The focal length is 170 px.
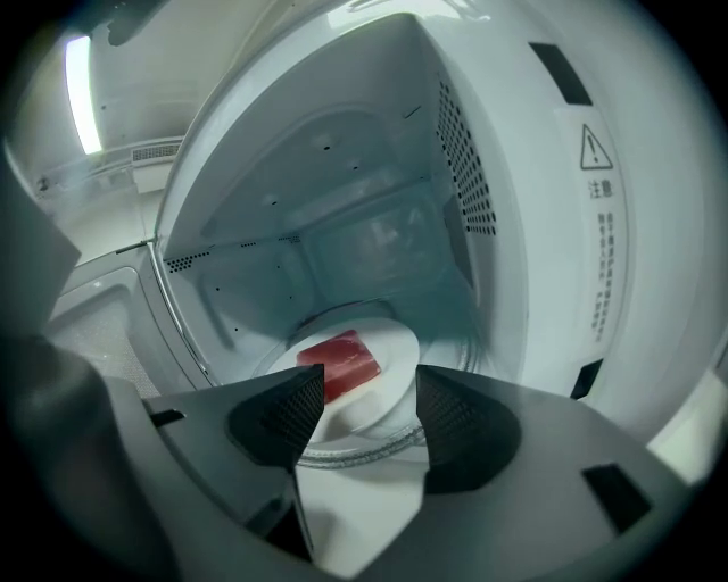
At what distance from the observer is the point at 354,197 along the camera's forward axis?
0.253m

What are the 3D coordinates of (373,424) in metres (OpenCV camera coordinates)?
(0.005, 0.084, 0.085)

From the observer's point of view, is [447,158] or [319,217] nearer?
[447,158]

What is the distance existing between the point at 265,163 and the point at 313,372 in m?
0.129

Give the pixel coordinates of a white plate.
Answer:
(393, 351)

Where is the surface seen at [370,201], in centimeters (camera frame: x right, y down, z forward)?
(0.8, -13.6, 26.9)

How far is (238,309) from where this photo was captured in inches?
8.55

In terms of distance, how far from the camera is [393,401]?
3.70 inches

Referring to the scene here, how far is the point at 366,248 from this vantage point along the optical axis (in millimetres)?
311

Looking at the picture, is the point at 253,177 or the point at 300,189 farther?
the point at 300,189

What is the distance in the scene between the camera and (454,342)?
134 millimetres

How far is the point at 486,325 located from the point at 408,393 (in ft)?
0.226

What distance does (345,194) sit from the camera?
0.799 ft

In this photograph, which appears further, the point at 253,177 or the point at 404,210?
the point at 404,210

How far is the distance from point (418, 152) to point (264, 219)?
212mm

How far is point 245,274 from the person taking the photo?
236 mm

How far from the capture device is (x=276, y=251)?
0.300 meters

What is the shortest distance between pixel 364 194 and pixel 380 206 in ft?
0.117
